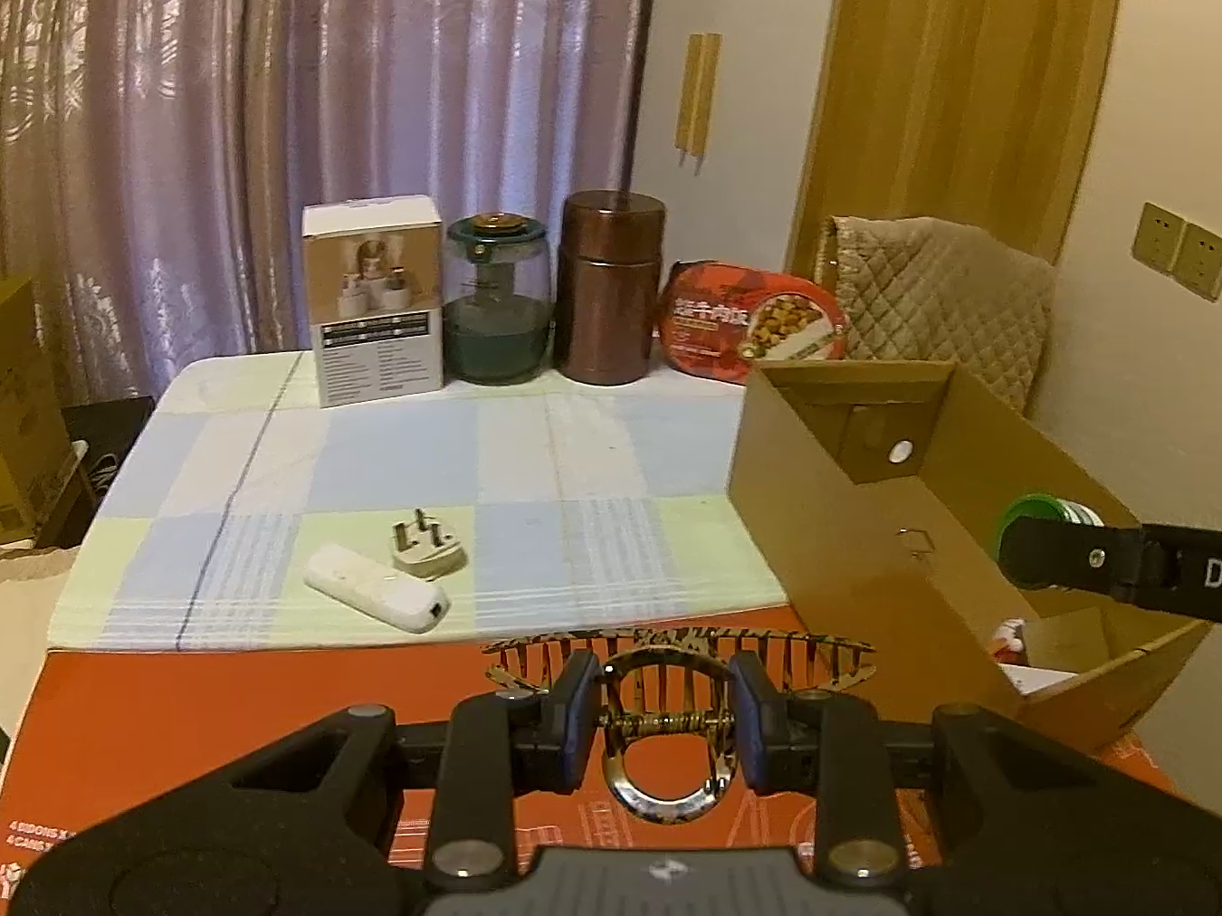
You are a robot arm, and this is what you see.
**I need the actual distance from the brown canister at (x=611, y=245) to the white plug at (x=424, y=543), not the on-screen one. Roughly is fine.**
14 inches.

**Depth check: which is nearer the camera, the cardboard box at (x=375, y=253) or the white plug at (x=424, y=543)?**
The white plug.

**How wide does the hand have to open to take the brown canister? Roughly is fine.**
4 inches.

**Looking at this photo, what's the depth of the brown canister? Roughly is fine.**
26 inches.

